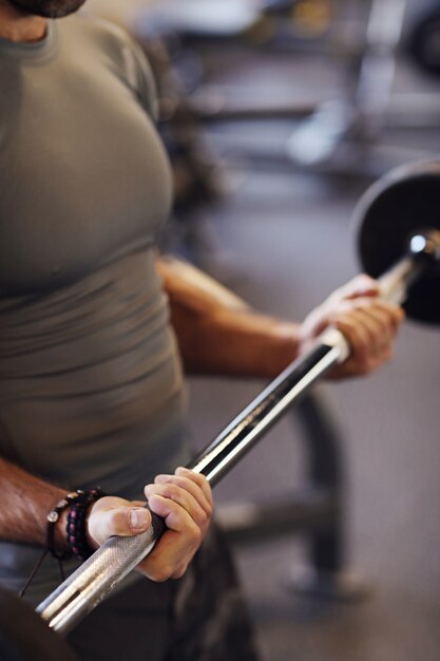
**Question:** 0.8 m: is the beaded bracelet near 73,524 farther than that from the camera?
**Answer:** yes

